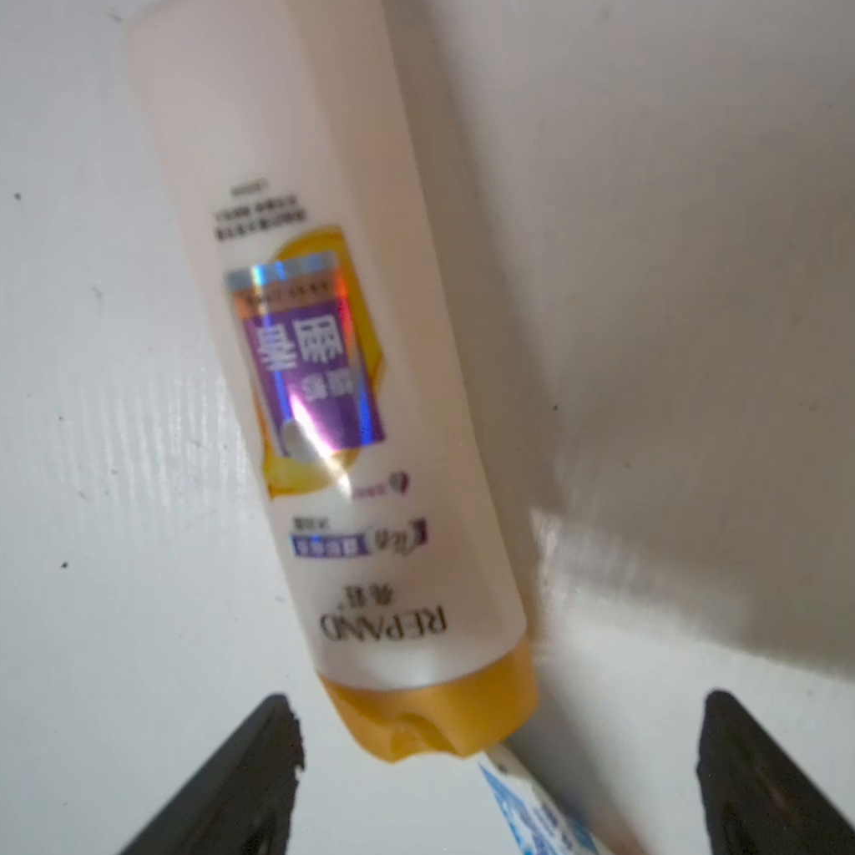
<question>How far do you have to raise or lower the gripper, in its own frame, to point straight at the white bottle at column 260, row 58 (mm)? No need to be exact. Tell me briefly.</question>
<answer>Should be 93 millimetres up.</answer>
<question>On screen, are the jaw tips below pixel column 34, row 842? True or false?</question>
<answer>False.</answer>
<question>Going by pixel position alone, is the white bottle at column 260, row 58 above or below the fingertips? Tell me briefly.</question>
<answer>In the photo, the white bottle at column 260, row 58 is above the fingertips.</answer>
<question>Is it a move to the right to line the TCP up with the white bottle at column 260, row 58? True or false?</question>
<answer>false</answer>
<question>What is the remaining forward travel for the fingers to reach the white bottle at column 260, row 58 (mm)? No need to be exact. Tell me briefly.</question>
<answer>Estimated 24 millimetres.</answer>
